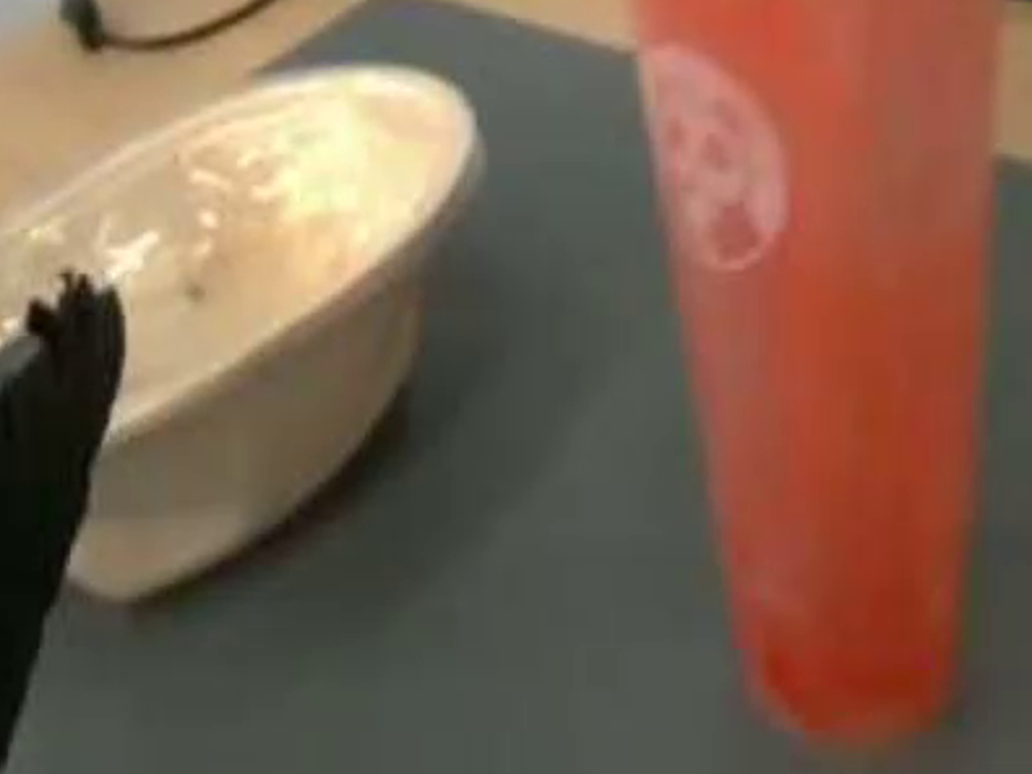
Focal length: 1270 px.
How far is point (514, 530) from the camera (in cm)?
40.9
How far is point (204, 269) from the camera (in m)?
0.464
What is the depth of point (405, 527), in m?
0.418
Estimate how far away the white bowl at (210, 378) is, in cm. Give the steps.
True size ≈ 13.5 cm
Endpoints: (84, 174), (291, 509)
Size in pixels = sqrt((291 - 84)^2 + (509 - 174)^2) = 394 px
Depth = focal length * true size / size in pixels = 1270 * 13.5 / 394 = 43.5 cm
